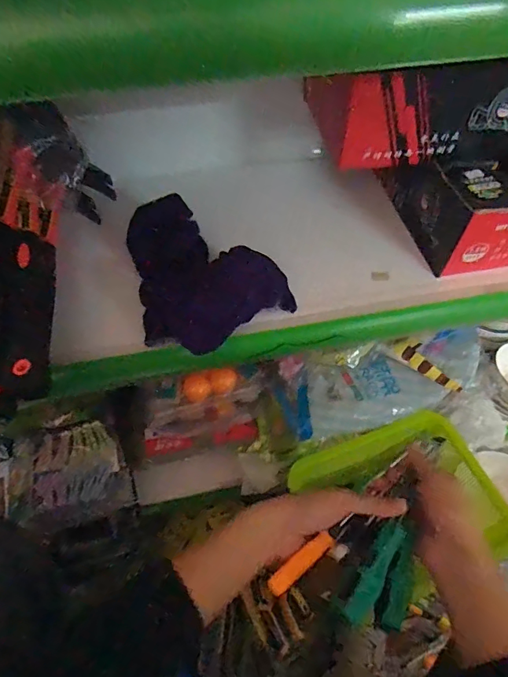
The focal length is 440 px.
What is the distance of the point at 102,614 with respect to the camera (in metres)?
0.651

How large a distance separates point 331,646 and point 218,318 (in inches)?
22.52

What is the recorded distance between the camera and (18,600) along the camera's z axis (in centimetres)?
62.4

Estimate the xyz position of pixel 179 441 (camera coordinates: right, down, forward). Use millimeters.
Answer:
(-111, 152, 650)

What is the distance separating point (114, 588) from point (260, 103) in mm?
713

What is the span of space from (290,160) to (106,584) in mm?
661

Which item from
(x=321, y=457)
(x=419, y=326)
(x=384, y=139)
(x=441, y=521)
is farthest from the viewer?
(x=321, y=457)

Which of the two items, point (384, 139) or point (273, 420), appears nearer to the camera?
point (384, 139)

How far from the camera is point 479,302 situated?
520 millimetres

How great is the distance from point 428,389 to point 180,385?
34.1cm

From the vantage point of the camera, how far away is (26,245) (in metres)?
0.419

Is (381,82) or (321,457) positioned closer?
(381,82)

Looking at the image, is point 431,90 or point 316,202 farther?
point 316,202

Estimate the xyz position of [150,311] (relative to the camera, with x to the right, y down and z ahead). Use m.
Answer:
(-0.106, -0.028, 0.452)

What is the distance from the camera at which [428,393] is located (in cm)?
61.2

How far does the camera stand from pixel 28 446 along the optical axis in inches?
24.36

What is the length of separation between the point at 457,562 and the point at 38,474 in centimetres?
51.2

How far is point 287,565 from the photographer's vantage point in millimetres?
385

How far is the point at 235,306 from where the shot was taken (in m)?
0.433

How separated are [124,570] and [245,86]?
2.294 ft

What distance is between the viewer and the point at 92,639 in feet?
2.102

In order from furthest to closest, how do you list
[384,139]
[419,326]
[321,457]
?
[321,457] → [419,326] → [384,139]

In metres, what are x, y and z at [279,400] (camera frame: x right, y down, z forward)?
(0.035, 0.088, 0.621)
